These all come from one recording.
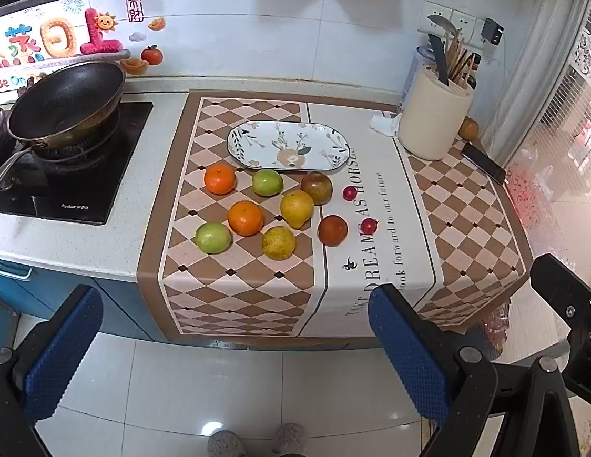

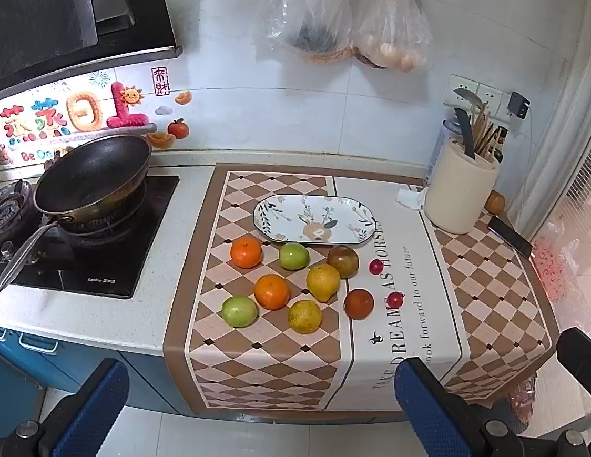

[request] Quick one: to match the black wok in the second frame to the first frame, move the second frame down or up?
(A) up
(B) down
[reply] (A) up
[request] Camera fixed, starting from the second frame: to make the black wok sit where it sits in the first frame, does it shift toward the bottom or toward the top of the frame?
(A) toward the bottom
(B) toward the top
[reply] (B) toward the top
